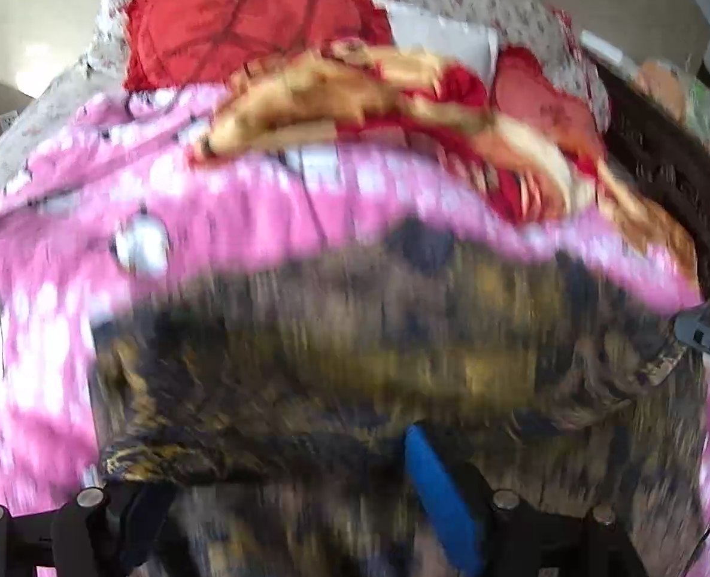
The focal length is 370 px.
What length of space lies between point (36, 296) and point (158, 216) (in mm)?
78

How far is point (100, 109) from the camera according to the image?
325mm

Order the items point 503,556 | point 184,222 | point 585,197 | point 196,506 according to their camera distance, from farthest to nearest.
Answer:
point 585,197 > point 184,222 > point 196,506 > point 503,556

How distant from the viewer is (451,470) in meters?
0.084

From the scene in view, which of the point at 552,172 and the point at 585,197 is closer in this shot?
the point at 552,172

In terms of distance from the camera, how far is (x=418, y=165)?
25.0cm

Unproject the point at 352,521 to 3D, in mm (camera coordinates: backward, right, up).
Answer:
(-114, 2, -84)

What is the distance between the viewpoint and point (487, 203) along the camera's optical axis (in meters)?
0.269

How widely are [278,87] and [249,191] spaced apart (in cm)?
9.6

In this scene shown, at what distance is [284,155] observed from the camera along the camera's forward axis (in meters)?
0.213

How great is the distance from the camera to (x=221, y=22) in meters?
0.420

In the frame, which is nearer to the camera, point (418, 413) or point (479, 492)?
point (479, 492)

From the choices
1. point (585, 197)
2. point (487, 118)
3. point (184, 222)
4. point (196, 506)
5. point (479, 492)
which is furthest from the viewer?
point (585, 197)

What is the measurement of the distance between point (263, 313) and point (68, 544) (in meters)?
0.103

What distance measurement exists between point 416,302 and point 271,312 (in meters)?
0.065

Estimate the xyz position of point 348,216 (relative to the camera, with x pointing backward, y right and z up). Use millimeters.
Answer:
(-203, -3, 40)

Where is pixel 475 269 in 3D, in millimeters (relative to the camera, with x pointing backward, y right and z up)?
(-186, 63, 11)

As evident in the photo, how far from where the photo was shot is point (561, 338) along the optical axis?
181 mm

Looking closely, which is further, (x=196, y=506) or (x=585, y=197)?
(x=585, y=197)

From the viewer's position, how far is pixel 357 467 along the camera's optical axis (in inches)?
4.76

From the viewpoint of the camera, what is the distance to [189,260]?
16.4cm

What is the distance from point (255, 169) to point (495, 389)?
0.575 feet

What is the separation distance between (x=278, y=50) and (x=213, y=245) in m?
0.414
